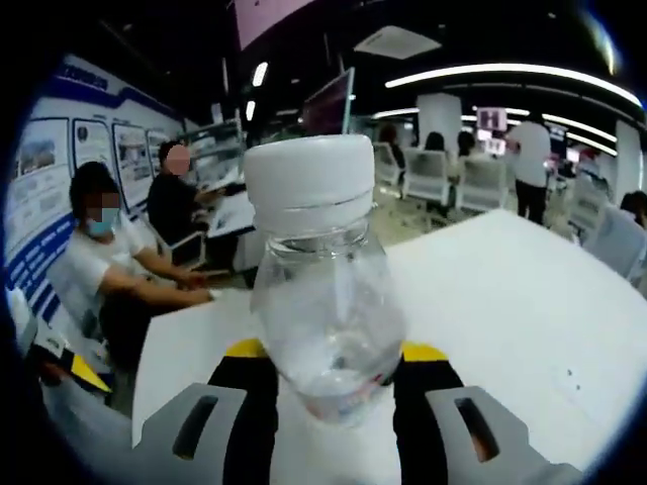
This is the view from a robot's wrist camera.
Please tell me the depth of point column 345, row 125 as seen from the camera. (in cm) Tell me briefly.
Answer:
Along the camera's viewing axis, point column 345, row 125 is 32.1cm out.
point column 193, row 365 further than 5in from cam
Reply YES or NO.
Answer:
YES
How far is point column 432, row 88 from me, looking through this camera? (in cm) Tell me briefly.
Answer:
From the viewpoint of this photo, point column 432, row 88 is 349.1cm away.
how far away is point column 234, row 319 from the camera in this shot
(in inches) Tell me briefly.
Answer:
Measured from the camera, point column 234, row 319 is 13.0in away.
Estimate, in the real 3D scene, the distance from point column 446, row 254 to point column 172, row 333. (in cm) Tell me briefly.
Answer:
The estimated distance from point column 172, row 333 to point column 446, row 254 is 60.1cm.
